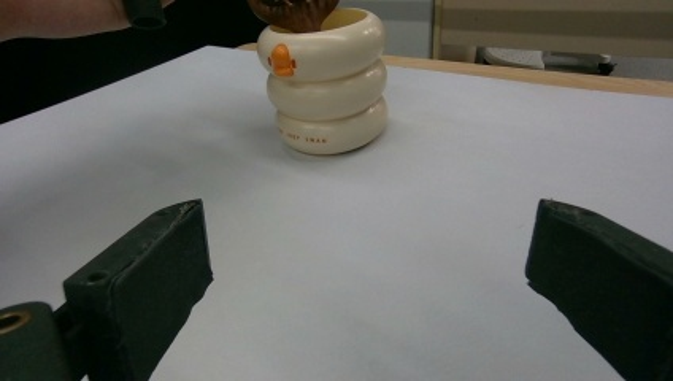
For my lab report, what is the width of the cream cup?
98 millimetres
